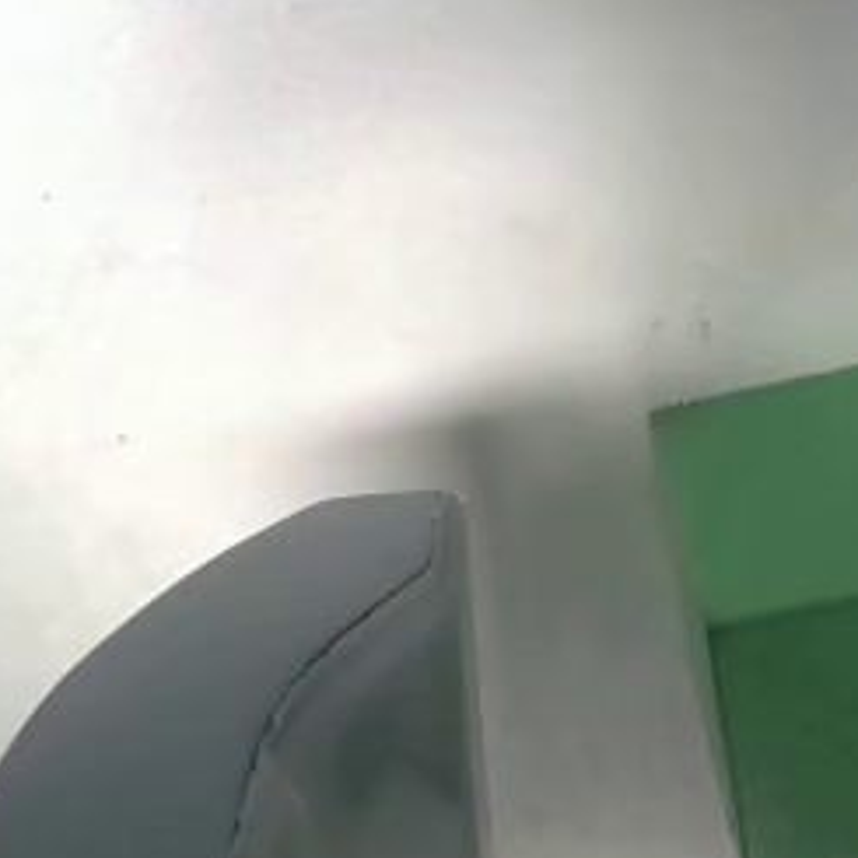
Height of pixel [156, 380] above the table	0.00 meters.
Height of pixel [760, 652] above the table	0.04 meters.
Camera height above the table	0.14 meters.
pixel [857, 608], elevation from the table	0.04 meters.
